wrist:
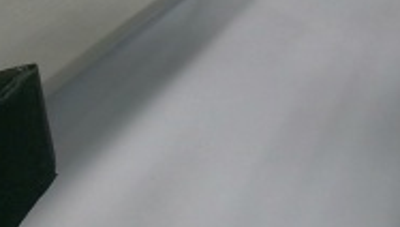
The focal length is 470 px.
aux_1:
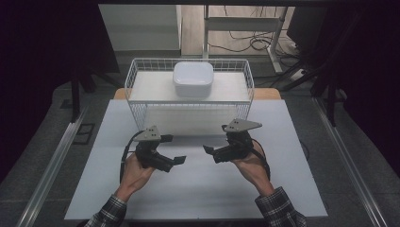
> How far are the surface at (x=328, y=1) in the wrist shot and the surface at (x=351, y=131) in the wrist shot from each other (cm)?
About 13.9 centimetres, straight-line.
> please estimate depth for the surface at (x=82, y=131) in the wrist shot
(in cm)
Depth: 25.8 centimetres.
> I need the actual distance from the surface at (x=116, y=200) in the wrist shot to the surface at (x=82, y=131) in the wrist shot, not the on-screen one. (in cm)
They're about 4.6 centimetres apart.
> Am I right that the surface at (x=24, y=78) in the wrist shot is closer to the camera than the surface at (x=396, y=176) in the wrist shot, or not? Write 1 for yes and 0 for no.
1
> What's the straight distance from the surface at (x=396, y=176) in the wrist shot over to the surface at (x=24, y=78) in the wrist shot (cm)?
roughly 24.1 centimetres
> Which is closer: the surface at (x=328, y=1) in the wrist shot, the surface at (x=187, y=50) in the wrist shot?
Looks like the surface at (x=187, y=50) in the wrist shot.
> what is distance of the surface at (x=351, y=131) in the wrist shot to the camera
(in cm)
I'd estimate 28.3 centimetres.
